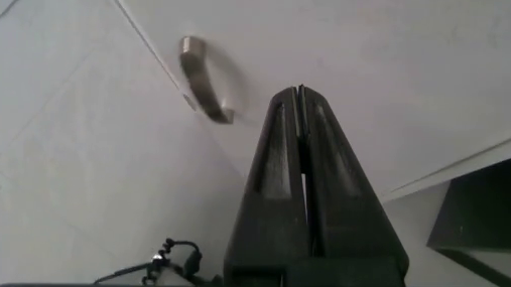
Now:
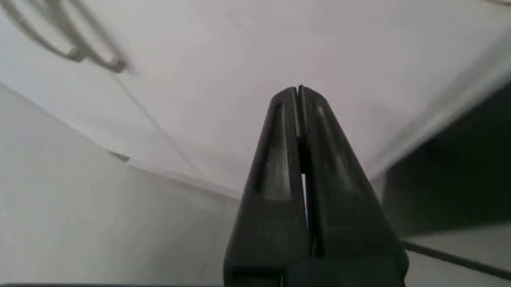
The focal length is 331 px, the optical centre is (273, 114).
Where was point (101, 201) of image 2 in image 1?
[170, 138]
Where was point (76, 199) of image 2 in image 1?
[148, 131]
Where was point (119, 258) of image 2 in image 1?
[178, 194]
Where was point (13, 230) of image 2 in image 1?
[91, 145]
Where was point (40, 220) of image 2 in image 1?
[115, 141]
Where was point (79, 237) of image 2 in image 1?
[145, 165]
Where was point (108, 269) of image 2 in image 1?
[166, 201]
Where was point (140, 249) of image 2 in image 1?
[198, 190]
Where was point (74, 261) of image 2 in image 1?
[137, 186]
